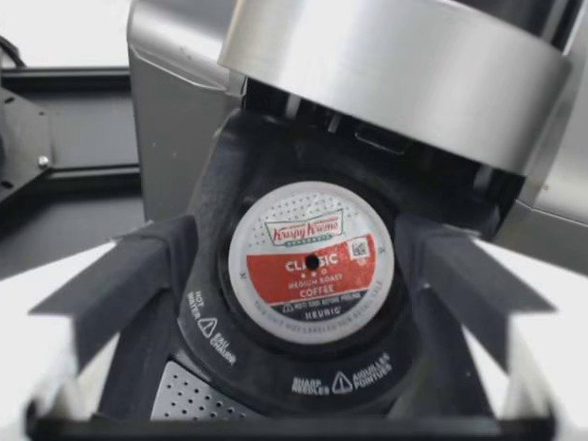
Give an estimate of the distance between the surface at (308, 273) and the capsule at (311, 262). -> roughly 0.4 cm
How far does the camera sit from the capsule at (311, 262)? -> It's roughly 18.2 cm from the lens.
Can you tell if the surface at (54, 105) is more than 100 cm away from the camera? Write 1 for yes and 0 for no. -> 0
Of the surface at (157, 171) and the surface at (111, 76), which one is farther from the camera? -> The surface at (111, 76) is further.
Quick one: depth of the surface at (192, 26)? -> Maybe 24.6 cm.
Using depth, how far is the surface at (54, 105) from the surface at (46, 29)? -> Looks like 16.9 cm.
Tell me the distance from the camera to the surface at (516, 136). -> The surface at (516, 136) sits about 15.6 cm away.
